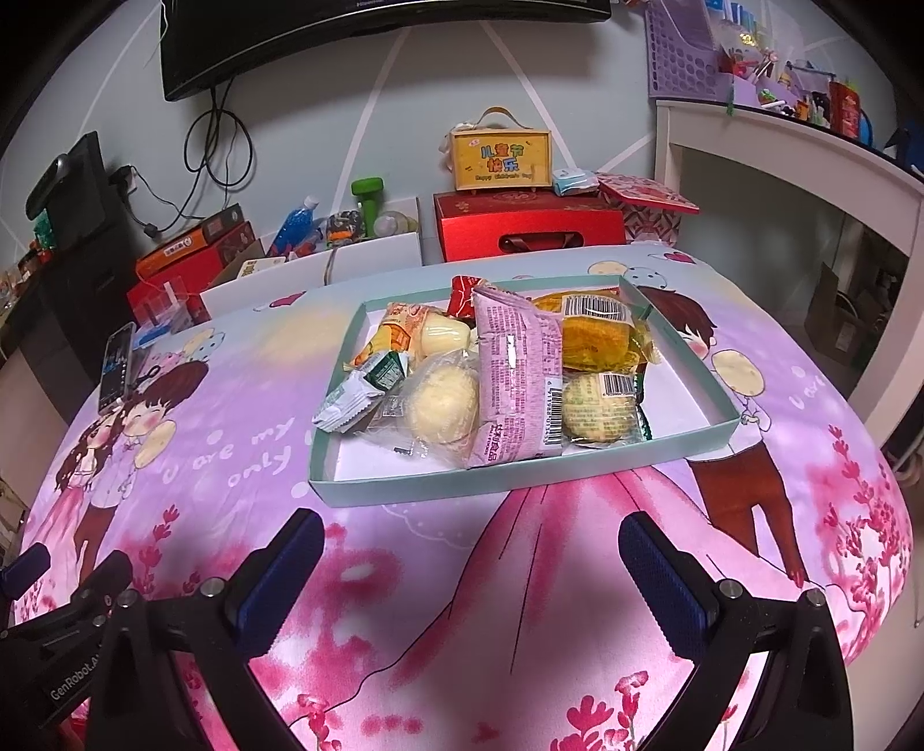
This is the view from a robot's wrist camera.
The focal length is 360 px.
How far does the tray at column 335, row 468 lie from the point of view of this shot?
23.9 centimeters
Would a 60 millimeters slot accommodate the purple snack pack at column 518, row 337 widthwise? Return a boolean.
true
